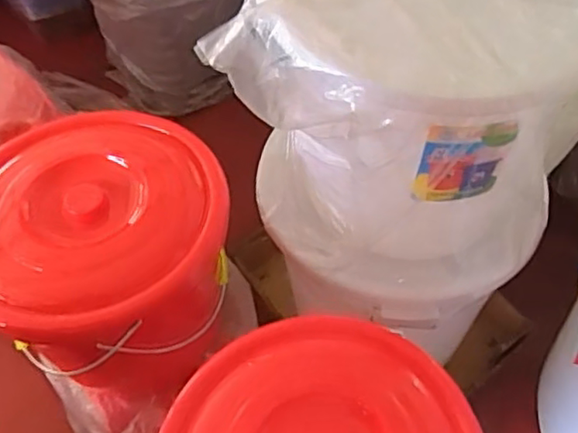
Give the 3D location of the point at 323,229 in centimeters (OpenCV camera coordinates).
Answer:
(5.1, 1.8, 89.7)

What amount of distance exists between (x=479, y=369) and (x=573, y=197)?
49.0 cm

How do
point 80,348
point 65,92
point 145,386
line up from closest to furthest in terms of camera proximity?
point 80,348 → point 145,386 → point 65,92

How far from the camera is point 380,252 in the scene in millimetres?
898

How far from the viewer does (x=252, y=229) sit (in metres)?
1.41

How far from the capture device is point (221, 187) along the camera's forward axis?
900mm

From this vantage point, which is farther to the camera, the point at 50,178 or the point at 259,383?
the point at 50,178

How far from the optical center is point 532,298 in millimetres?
1612

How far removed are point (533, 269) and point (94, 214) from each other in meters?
1.21

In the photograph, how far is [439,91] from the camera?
58.3 centimetres

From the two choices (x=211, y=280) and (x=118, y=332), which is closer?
(x=118, y=332)

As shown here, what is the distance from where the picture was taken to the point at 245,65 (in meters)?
0.66

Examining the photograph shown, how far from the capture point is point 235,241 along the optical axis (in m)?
1.43

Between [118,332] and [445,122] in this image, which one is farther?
[118,332]

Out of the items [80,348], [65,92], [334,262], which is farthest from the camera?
[65,92]

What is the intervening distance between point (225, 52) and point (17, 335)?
0.40 m

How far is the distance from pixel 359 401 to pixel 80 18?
176.0 cm

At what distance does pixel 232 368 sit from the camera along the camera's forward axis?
26.73 inches

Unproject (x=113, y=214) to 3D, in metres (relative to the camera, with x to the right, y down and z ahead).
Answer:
(-0.216, -0.004, 0.795)

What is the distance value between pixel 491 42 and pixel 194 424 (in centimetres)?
50.2

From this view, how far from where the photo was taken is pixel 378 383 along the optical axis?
64.4cm

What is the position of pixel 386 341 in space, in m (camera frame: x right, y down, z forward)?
(0.108, 0.138, 0.683)

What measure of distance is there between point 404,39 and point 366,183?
176mm
